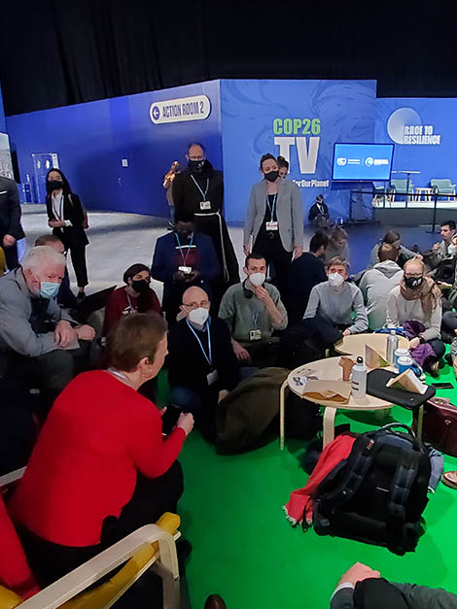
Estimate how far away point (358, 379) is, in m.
3.258
